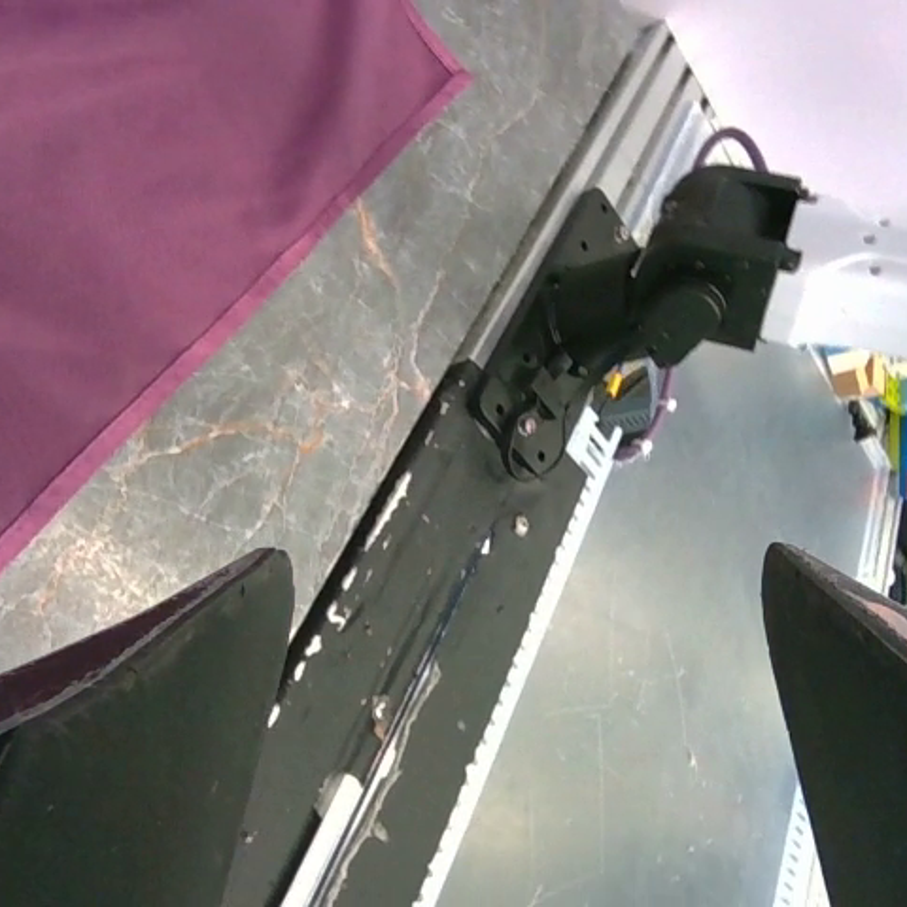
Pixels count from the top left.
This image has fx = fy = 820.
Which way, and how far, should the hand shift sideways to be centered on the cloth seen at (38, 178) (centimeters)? 17.3 to the left
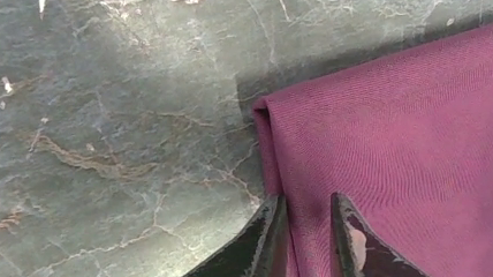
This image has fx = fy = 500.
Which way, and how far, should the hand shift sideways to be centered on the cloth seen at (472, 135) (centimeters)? 6.8 to the right
